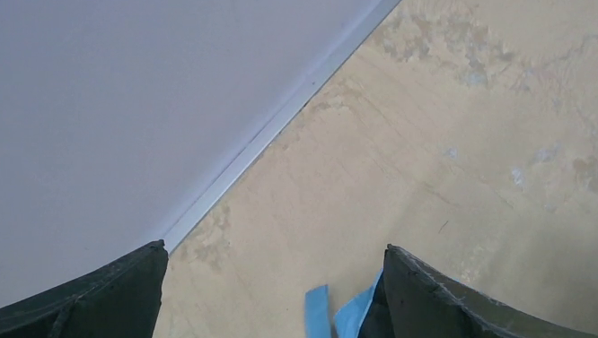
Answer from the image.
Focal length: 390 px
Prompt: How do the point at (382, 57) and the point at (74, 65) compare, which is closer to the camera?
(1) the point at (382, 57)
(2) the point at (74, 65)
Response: 2

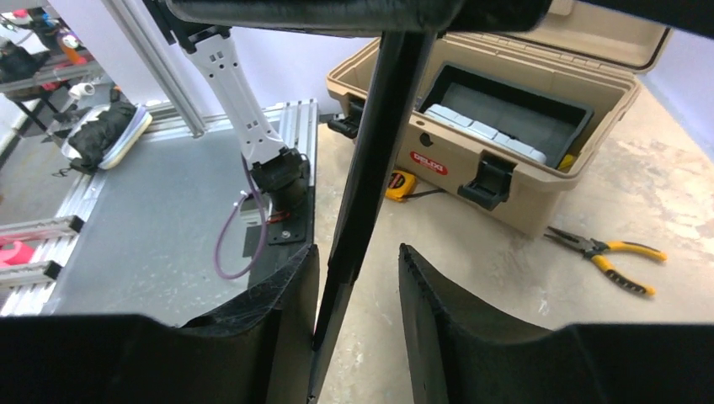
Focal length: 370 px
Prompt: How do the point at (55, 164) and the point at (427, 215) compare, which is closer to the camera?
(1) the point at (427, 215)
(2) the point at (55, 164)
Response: 1

